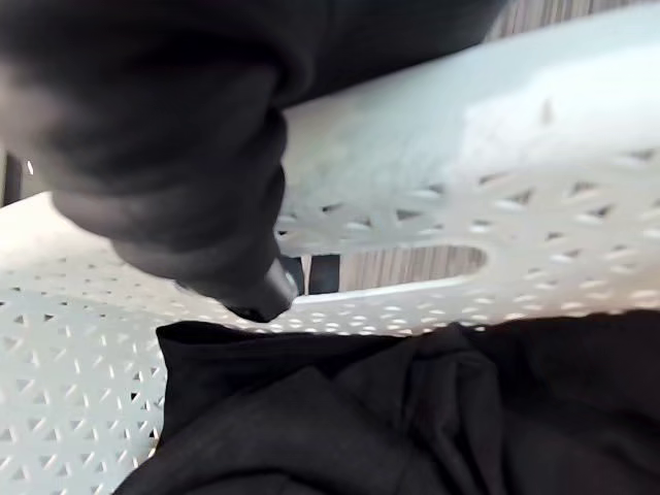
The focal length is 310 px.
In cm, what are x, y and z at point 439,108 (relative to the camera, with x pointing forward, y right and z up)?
(6.2, 2.4, 3.0)

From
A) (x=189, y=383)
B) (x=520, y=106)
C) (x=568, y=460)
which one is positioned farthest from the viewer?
(x=189, y=383)

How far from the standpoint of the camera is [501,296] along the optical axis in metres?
0.142

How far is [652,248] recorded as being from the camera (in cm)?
9.3

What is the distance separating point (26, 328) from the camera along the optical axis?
16.2 centimetres

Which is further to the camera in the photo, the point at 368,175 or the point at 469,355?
the point at 469,355

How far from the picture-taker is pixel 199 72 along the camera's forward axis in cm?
3.9

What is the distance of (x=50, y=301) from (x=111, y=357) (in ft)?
0.172

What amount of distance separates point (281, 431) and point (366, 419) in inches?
1.83

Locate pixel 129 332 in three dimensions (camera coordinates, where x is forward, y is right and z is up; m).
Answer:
(0.207, -0.127, -0.049)

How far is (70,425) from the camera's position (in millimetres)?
178

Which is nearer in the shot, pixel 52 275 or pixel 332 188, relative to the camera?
pixel 332 188

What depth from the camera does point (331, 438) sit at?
162 millimetres

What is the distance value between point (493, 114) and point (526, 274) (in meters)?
0.080

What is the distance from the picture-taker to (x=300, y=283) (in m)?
0.120

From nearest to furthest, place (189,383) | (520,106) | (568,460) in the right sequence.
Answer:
1. (520,106)
2. (568,460)
3. (189,383)

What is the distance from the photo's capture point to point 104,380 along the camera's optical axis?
20.0cm

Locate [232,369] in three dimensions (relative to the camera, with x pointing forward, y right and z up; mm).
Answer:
(196, -55, -70)

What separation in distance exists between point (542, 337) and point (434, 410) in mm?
73

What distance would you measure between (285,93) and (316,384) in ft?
0.527

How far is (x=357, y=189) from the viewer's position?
0.248 feet

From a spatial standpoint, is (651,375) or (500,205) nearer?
(500,205)
